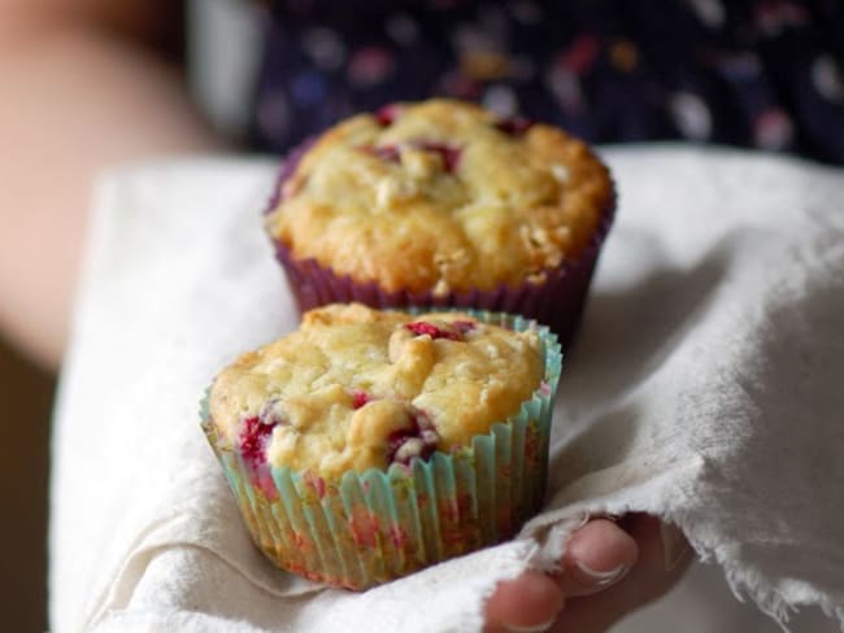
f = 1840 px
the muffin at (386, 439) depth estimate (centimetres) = 33.2
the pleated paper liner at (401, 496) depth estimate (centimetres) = 33.2
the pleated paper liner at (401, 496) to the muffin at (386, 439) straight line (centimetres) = 1.1
